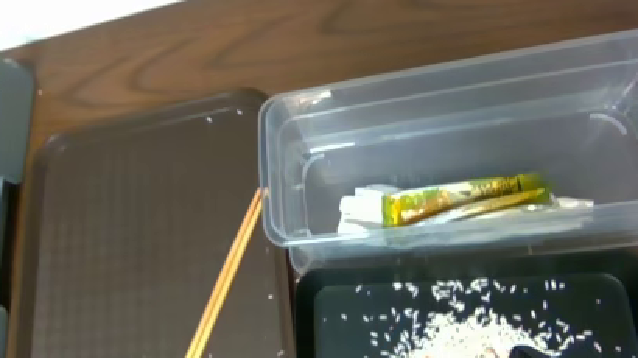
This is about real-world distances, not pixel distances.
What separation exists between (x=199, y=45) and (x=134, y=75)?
89 millimetres

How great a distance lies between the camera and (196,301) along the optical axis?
1.569 ft

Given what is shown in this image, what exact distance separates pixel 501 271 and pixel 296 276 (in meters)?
0.175

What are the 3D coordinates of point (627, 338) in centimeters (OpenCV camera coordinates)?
(23.1, 12.1, 41.1)

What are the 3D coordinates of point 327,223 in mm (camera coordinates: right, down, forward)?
(6, 42, 481)

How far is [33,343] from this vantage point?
48.9 cm

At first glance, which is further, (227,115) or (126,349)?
(227,115)

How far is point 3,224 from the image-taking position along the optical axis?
0.529 m

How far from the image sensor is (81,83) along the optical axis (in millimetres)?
610

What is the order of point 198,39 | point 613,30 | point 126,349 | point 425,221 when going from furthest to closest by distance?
point 198,39 → point 613,30 → point 126,349 → point 425,221

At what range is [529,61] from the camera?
1.397 ft

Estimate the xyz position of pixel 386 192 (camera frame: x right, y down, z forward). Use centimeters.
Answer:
(5.8, 1.2, 46.3)

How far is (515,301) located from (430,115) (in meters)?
0.175

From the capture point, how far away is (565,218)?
0.391 meters

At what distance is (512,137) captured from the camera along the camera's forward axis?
48.6 cm

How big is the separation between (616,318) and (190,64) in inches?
18.99

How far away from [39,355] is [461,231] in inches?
16.95

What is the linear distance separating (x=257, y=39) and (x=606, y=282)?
41.3cm

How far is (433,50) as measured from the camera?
0.540 meters

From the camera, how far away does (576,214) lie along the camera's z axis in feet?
1.265

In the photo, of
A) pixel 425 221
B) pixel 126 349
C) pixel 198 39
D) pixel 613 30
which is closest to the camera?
pixel 425 221

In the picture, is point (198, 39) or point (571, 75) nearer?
point (571, 75)

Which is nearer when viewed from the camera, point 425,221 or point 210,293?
point 425,221
